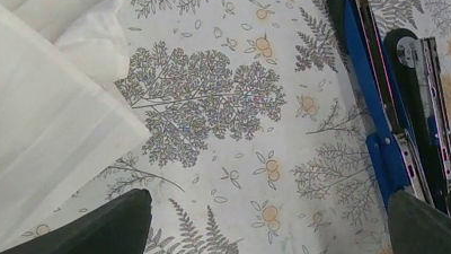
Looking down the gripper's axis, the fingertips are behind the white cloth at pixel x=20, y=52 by 10.9 cm.
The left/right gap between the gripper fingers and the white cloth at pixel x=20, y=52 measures 13.6 cm to the left.
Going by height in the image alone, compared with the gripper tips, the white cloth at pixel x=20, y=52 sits higher.
